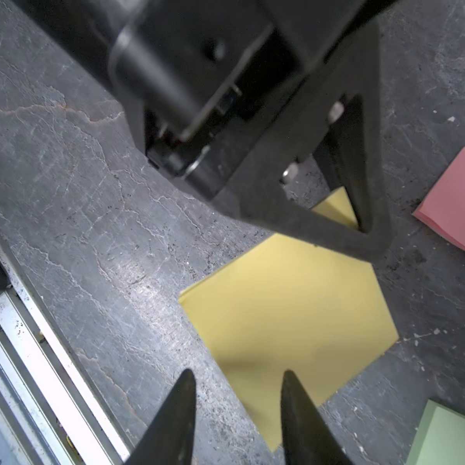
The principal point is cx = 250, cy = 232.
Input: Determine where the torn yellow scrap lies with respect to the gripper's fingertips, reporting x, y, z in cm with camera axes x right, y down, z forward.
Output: 2.0, -2.2, 0.9
